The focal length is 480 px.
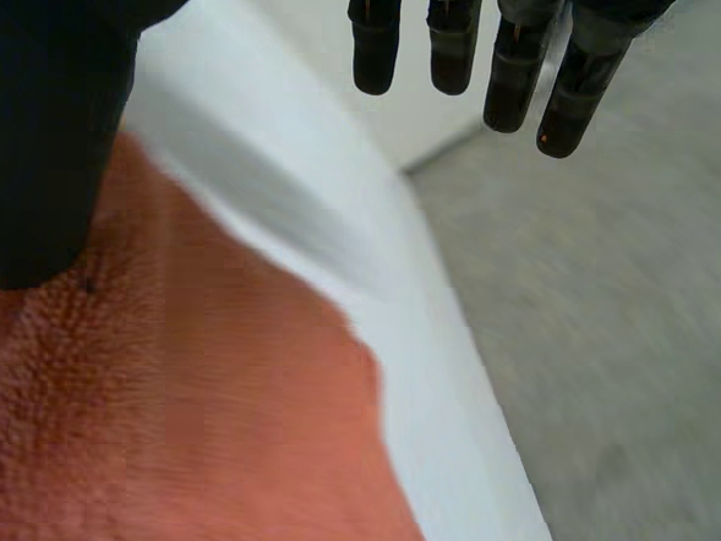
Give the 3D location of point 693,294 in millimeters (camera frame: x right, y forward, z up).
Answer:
(421, 607, -30)

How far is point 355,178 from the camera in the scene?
62.9 cm

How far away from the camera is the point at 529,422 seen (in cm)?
65.8

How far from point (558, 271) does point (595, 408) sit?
0.658ft

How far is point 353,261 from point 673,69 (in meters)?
0.63

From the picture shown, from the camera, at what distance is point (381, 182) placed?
2.447 feet

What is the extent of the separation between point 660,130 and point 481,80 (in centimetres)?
28.6

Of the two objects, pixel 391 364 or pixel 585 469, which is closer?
pixel 391 364

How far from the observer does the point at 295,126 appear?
52.6cm

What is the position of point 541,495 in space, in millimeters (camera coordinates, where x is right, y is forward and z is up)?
(231, 617, -287)

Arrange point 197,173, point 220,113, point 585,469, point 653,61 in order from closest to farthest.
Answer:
point 197,173 → point 220,113 → point 585,469 → point 653,61

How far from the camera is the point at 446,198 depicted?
2.893 feet

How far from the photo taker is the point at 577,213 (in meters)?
0.73

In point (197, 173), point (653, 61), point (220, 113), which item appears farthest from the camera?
point (653, 61)

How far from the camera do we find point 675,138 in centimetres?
69.3

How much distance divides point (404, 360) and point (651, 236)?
1.422 feet

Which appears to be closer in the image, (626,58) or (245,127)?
(245,127)

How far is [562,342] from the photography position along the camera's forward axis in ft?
2.21

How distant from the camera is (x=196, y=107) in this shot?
362 millimetres

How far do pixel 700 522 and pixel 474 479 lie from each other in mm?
279

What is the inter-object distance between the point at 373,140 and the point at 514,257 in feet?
1.05

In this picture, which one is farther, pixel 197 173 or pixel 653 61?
pixel 653 61

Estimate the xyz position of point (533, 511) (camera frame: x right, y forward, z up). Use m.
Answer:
(0.207, 0.579, -0.289)
